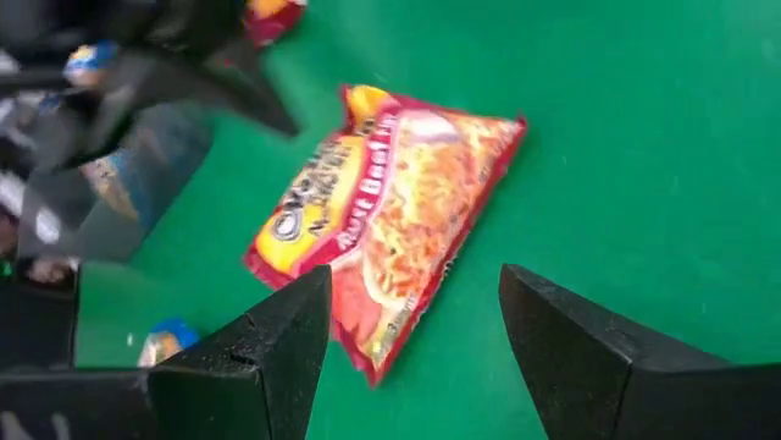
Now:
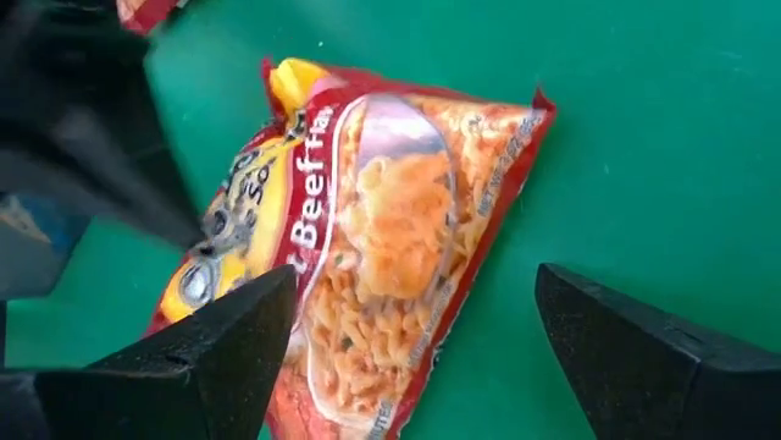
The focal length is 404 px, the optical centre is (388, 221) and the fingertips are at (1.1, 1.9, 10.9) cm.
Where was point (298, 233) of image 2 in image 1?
[367, 186]
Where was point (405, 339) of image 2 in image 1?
[428, 252]
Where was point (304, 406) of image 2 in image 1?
[359, 294]
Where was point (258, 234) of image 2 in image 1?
[337, 188]
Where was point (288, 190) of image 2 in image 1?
[362, 161]
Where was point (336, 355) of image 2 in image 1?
[385, 259]
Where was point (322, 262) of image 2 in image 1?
[382, 203]
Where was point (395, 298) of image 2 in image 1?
[425, 226]
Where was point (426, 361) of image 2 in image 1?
[439, 270]
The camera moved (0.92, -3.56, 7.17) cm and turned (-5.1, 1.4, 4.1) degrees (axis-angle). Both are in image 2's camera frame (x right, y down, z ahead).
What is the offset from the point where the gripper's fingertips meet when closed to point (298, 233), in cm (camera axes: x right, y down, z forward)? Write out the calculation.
In image 1: (367, 186)
Lens distortion: small
Corrected for the turn = (367, 186) rotated by (5.1, -1.4, -4.1) degrees = (353, 151)
Parallax in y = 151 - 233 = -82 px
Pixels from centre = 151 - 221 = -70 px
Depth = (focal length * move down - pixels from centre * move ahead) / parallax = (404 * (-3.56) - (-70) * 7.17) / (-82) = (-1438.24 - (-501.9)) / (-82) = -936.34 / (-82) = 11.4 cm
Right of the camera = (x - centre x) * depth / focal length = (298 - 388) * 11.4 / 404 = -2.5 cm
Down from the camera = (y - centre y) * depth / focal length = (233 - 221) * 11.4 / 404 = 0.3 cm
From the fingertips = (right, down, depth) - fingertips = (-2.5, 0.3, 11.4) - (1.1, 1.9, 10.9) = (-3.6, -1.6, 0.5) cm
Between the fingers? maybe
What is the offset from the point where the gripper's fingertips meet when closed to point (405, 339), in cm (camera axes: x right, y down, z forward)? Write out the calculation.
In image 1: (428, 252)
Lens distortion: small
Corrected for the turn = (428, 252) rotated by (5.1, -1.4, -4.1) degrees = (419, 213)
Parallax in y = 213 - 339 = -126 px
Pixels from centre = 213 - 221 = -8 px
Depth = (focal length * move down - pixels from centre * move ahead) / parallax = (404 * (-3.56) - (-8) * 7.17) / (-126) = (-1438.24 - (-57.36)) / (-126) = -1380.88 / (-126) = 11.0 cm
Right of the camera = (x - centre x) * depth / focal length = (405 - 388) * 11.0 / 404 = 0.5 cm
Down from the camera = (y - centre y) * depth / focal length = (339 - 221) * 11.0 / 404 = 3.2 cm
From the fingertips = (right, down, depth) - fingertips = (0.5, 3.2, 11.0) - (1.1, 1.9, 10.9) = (-0.6, 1.3, 0.1) cm
Between the fingers? maybe
